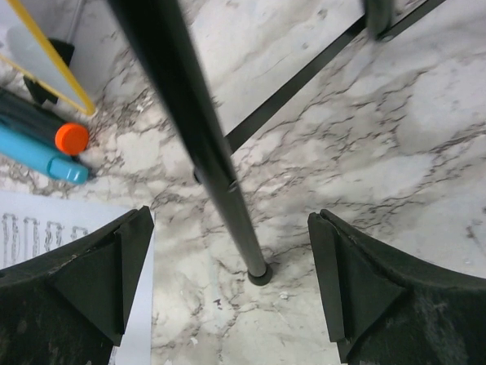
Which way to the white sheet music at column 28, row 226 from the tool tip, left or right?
left
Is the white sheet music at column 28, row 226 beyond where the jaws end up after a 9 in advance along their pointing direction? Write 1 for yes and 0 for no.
0
